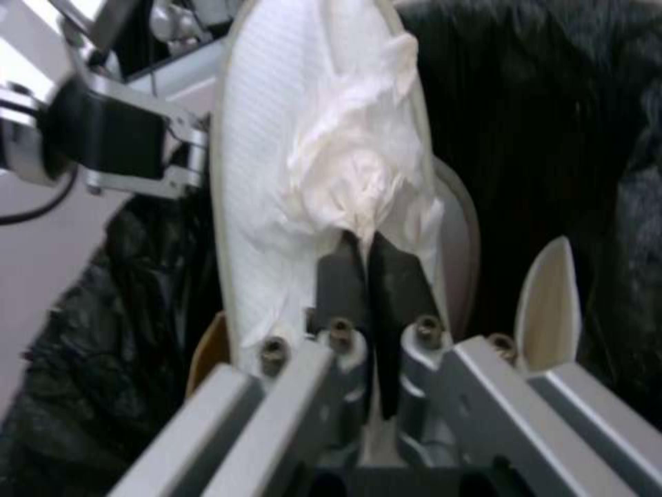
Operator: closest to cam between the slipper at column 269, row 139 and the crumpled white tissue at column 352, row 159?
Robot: crumpled white tissue
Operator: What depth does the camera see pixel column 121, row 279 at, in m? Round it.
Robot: 0.20
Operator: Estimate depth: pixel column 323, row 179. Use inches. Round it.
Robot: 6
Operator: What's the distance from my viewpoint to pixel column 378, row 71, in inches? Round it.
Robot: 6
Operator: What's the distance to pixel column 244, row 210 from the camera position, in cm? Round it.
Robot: 17
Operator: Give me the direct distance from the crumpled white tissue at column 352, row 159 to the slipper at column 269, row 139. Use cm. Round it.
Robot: 5
